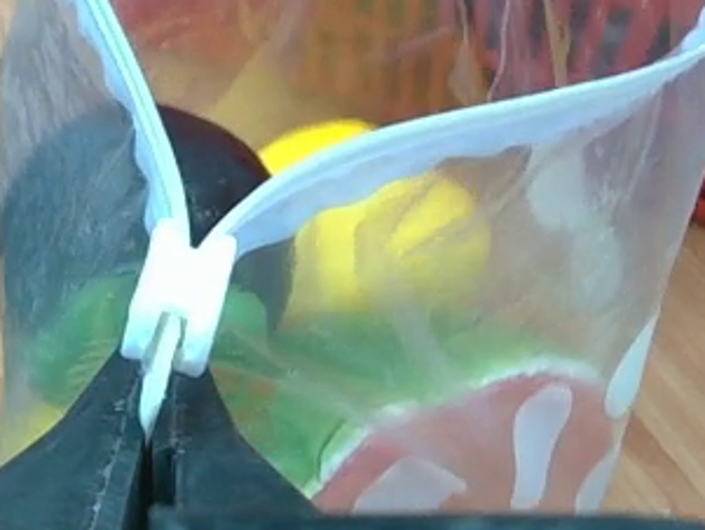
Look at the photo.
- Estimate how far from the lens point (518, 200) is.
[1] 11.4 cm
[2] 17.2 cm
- [2]
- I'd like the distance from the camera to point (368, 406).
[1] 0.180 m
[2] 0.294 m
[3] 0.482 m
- [1]
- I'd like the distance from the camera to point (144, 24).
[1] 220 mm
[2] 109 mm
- [1]
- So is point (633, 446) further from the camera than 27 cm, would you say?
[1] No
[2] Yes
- [2]
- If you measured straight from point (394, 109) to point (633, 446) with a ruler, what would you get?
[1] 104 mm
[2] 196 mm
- [2]
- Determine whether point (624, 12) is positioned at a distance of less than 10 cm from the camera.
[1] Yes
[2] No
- [2]
